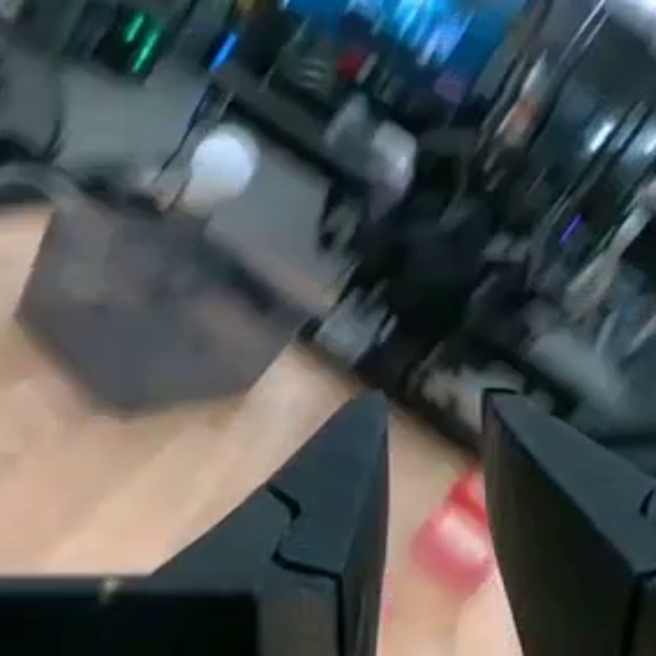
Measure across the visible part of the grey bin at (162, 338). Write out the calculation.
Actual span ≈ 19.5 cm
Edges: (52, 218), (238, 394)
Span in pixels = √((238 - 52)² + (394 - 218)²) = 256 px
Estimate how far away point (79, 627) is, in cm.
3.6
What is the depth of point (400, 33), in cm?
125.5
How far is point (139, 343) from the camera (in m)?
0.469
